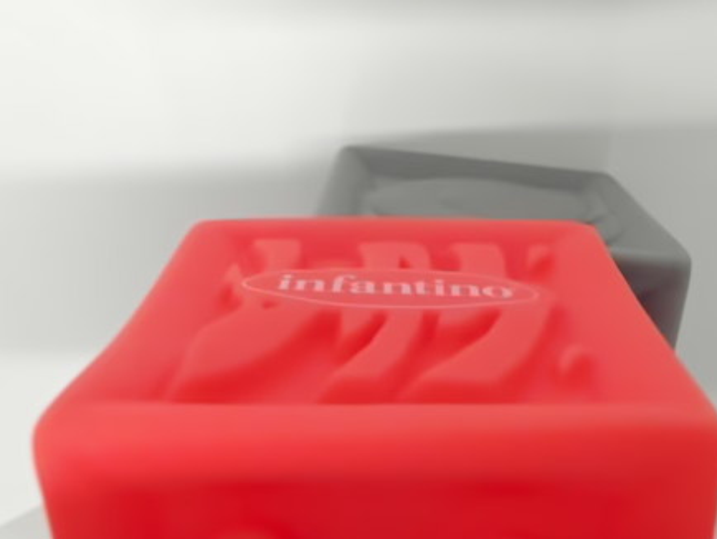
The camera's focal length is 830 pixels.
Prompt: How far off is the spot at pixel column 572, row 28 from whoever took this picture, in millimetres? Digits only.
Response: 154

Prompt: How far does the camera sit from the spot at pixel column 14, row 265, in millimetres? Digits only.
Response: 178

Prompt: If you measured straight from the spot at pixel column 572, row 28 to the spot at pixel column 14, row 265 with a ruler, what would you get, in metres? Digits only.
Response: 0.122

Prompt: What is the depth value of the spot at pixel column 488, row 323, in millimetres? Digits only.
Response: 84

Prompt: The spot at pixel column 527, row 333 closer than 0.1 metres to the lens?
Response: Yep.

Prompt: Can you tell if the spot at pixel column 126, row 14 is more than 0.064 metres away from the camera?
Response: Yep.

